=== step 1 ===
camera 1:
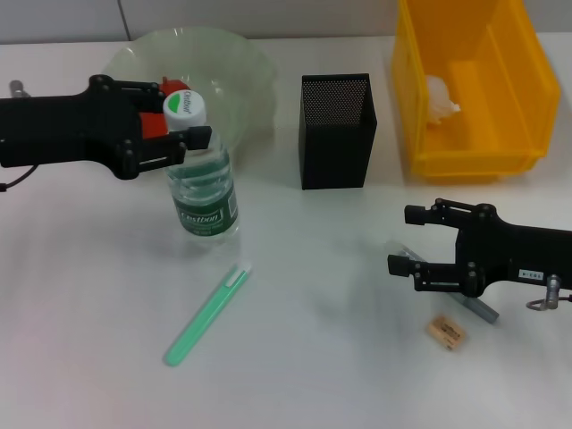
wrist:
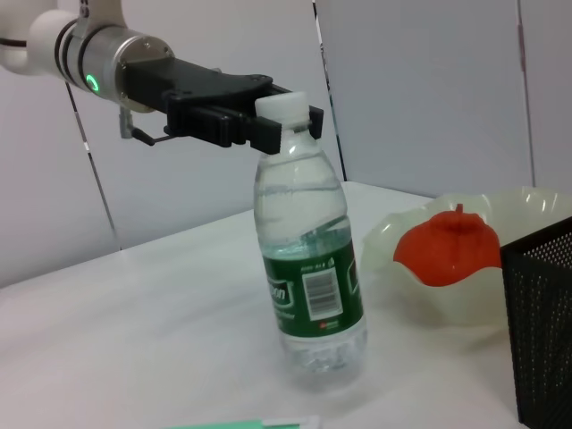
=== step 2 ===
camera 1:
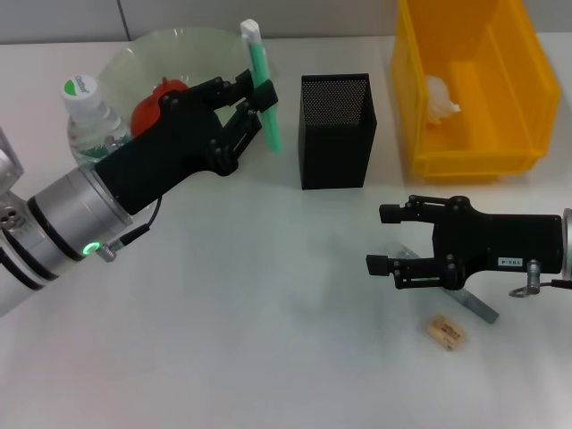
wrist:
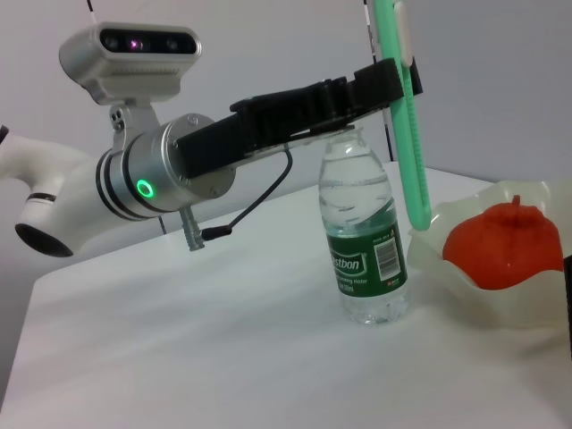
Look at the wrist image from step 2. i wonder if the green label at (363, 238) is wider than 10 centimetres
No.
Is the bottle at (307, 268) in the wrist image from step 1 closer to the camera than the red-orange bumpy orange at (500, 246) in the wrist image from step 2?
Yes.
